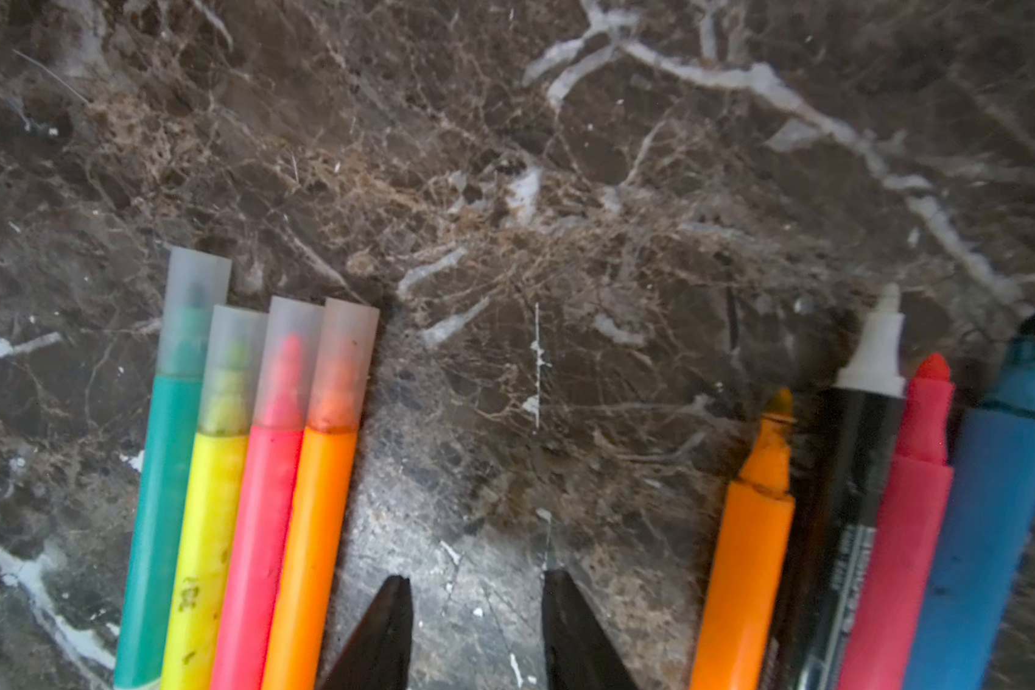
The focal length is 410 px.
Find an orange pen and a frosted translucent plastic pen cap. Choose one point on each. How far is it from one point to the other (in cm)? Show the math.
Orange pen: at (760, 503), depth ≈ 10.7 cm
Frosted translucent plastic pen cap: at (350, 321), depth ≈ 11.5 cm
Gap in the image plane ≈ 11.9 cm
Depth gap = 11.5 - 10.7 = 0.8 cm
Distance = sqrt(gap in the image plane^2 + depth gap^2) = sqrt(11.9^2 + 0.8^2) = 11.9 cm
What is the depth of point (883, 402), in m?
0.10
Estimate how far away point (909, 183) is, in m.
0.11
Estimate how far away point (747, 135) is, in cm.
11.4
